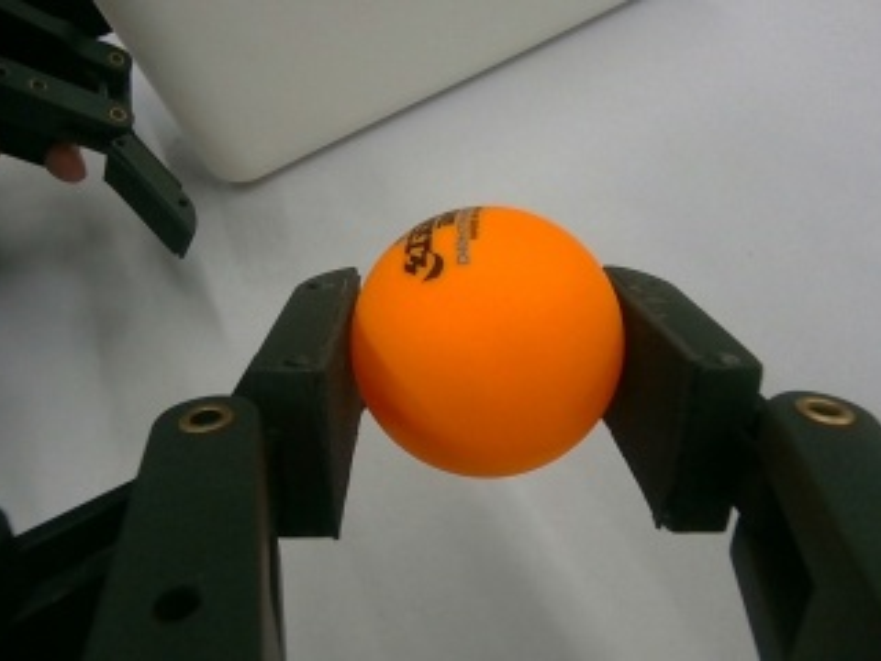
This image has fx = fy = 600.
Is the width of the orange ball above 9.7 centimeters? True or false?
False.

